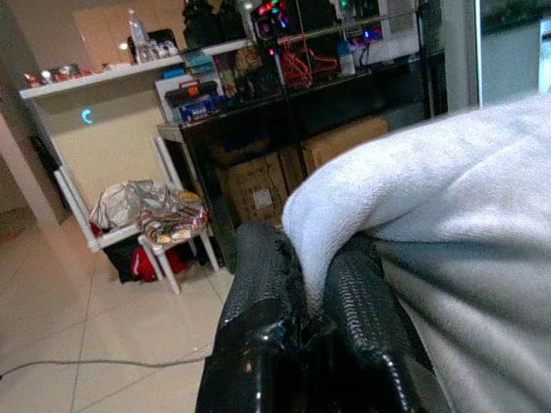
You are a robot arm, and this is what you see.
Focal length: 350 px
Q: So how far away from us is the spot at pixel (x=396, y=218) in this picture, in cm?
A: 8.7
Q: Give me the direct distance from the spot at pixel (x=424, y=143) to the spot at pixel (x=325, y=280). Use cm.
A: 4.2
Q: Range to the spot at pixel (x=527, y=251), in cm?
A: 7.3
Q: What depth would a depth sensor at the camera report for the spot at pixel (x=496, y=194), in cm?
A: 8.7
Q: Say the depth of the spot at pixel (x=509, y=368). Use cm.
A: 7.5
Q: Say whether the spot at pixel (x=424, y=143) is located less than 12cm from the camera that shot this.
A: yes
